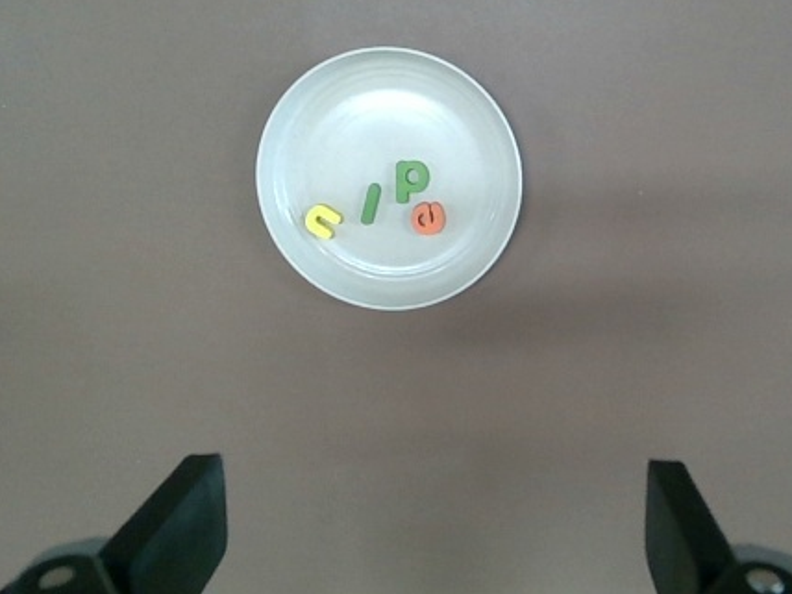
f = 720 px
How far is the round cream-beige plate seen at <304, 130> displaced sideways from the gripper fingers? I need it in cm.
12.7 centimetres left, more or less.
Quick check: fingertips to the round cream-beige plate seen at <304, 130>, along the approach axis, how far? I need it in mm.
About 396 millimetres along the axis.
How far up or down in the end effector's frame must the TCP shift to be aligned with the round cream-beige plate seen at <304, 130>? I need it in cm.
Go 7.8 centimetres up.
